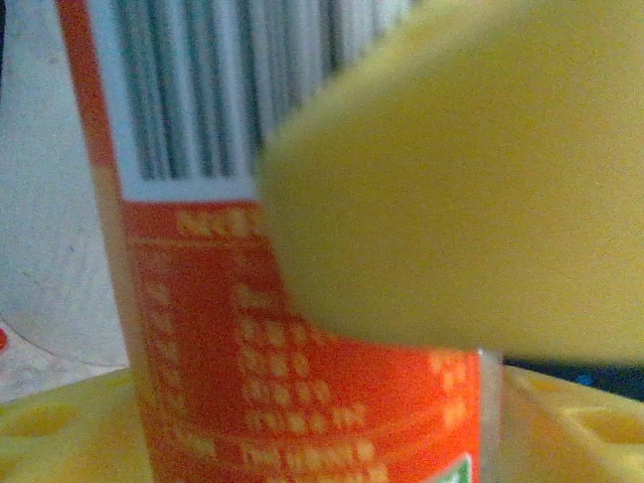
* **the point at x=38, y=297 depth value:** 31.6 cm
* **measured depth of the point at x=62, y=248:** 28.4 cm
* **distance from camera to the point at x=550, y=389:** 7.7 cm
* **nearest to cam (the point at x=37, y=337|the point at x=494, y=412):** the point at x=494, y=412
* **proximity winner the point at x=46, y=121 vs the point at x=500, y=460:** the point at x=500, y=460
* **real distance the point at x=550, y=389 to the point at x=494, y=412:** 1.6 cm
